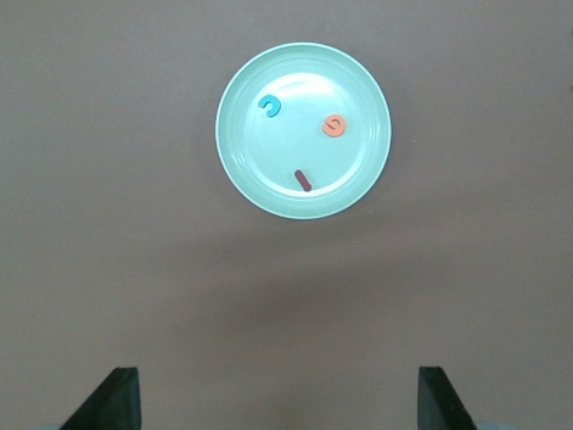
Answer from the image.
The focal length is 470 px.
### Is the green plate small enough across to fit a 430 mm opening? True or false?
True.

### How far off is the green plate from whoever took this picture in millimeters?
Approx. 538 mm.

